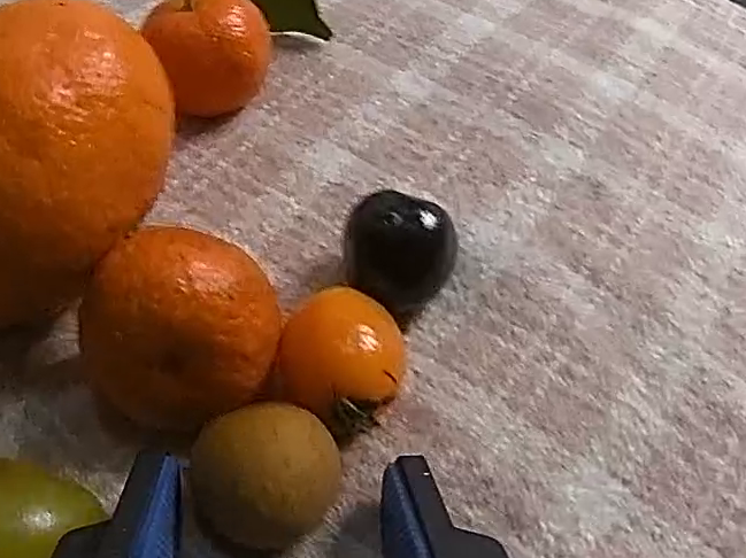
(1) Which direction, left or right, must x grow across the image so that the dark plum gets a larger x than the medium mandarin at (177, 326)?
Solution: right
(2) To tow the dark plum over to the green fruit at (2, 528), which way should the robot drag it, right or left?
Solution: left
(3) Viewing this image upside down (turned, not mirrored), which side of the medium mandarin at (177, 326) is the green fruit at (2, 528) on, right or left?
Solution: right
